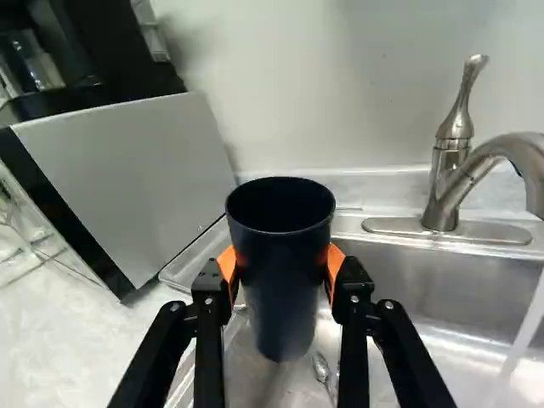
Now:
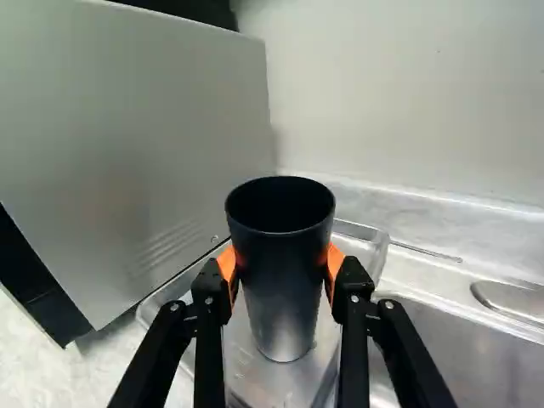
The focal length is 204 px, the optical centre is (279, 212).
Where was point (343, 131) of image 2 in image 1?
[274, 138]
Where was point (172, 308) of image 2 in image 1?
on the gripper
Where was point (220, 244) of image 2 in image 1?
[204, 231]
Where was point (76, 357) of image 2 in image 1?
[126, 309]
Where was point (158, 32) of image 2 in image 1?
[138, 112]
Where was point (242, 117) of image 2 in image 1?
[200, 144]
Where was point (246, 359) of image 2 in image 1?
hidden
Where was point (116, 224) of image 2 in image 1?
[137, 224]
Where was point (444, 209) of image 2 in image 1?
[345, 178]
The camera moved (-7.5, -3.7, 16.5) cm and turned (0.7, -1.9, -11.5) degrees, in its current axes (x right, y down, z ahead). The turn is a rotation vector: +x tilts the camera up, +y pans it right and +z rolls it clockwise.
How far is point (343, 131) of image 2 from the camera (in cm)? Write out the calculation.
In image 1: (274, 138)
Lens distortion: small
With the camera's turn undone = (274, 138) rotated by (-0.7, 1.9, 11.5) degrees = (295, 142)
Shift in x = 295 - 343 = -48 px
Pixels from centre = 295 - 279 = 16 px
Depth = (focal length · move right - pixels from centre · move ahead) / shift = (204 · (-7.5) - 16 · 16.5) / (-48) = (-1530 - 264) / (-48) = -1794 / (-48) = 37.4 cm
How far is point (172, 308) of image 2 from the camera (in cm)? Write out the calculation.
In image 1: it moves with the camera, so can't triangulate
Depth by eye ≈ 11.8 cm
